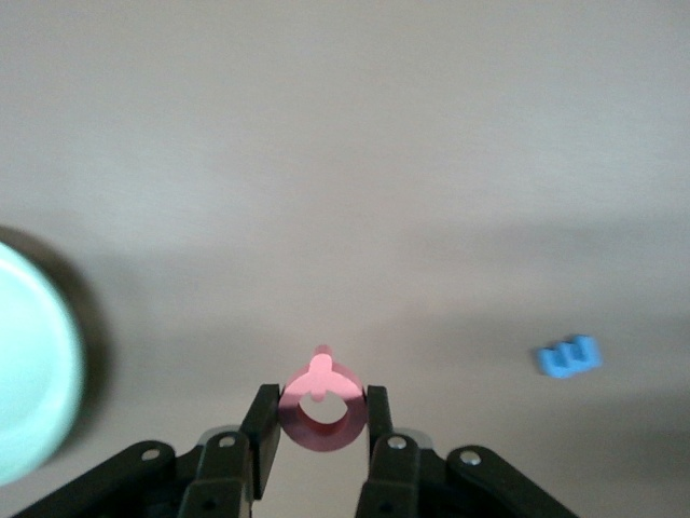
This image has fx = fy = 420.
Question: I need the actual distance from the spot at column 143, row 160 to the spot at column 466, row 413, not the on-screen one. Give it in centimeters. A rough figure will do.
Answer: 31 cm

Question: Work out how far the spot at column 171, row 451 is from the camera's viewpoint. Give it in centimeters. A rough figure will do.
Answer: Depth: 11 cm.

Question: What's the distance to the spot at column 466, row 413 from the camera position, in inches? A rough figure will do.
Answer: 13 in or so.

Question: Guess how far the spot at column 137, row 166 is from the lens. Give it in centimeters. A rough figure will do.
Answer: Estimated at 30 cm.

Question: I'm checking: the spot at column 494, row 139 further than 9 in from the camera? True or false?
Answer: True.

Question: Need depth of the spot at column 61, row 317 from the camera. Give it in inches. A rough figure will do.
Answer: I'd estimate 11 in.

